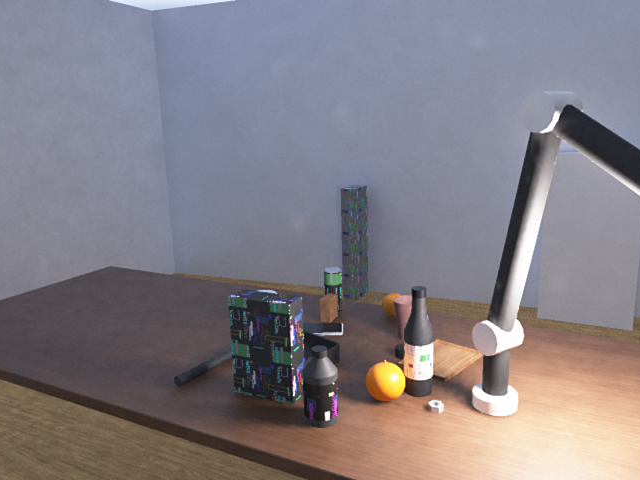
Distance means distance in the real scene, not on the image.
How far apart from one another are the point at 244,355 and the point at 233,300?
0.402ft

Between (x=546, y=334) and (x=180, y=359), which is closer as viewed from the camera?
(x=180, y=359)

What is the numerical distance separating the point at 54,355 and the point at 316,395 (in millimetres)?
781

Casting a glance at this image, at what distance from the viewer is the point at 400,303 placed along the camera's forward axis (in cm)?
149.1

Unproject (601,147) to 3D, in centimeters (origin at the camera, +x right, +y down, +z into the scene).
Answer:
(42.1, -13.8, 82.7)

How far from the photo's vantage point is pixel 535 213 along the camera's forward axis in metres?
0.960

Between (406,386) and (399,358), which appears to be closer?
(406,386)

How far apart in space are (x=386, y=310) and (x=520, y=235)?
690 millimetres

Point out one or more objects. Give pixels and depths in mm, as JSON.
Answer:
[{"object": "box", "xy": [267, 344], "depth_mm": 1144}, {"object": "bottle", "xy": [418, 347], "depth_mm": 1140}, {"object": "tray", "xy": [449, 359], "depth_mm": 1332}, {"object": "can", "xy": [333, 284], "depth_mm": 1646}]

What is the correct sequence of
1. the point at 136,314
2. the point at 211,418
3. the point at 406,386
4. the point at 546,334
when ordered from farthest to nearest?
the point at 136,314 > the point at 546,334 > the point at 406,386 > the point at 211,418

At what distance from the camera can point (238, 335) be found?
46.12 inches

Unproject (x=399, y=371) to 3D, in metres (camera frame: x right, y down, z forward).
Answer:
(0.165, 0.272, 1.142)

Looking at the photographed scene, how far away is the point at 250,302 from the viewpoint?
1140mm

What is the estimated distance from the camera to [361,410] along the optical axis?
1119 millimetres

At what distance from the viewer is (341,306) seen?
1677mm

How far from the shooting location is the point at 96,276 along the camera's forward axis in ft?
7.059

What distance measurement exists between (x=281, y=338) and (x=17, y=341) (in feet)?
2.835

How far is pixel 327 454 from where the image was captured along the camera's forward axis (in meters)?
0.977
